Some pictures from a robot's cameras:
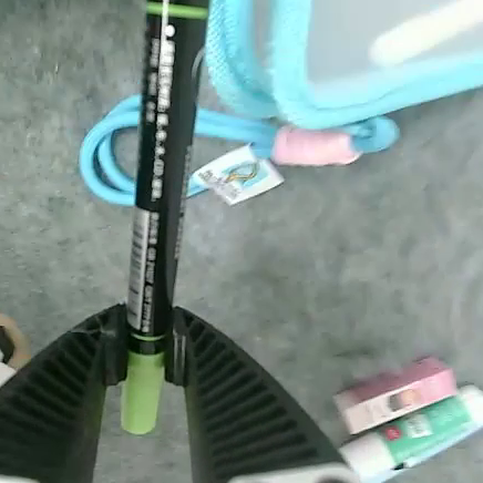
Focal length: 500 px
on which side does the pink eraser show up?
right
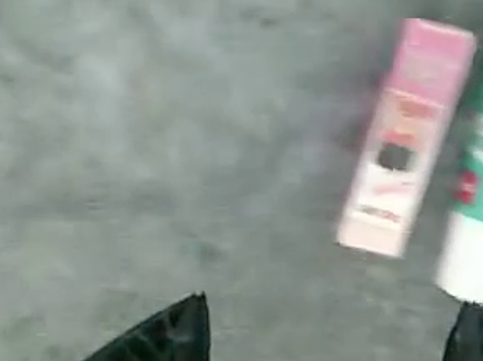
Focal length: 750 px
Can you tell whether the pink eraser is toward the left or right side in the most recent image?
right
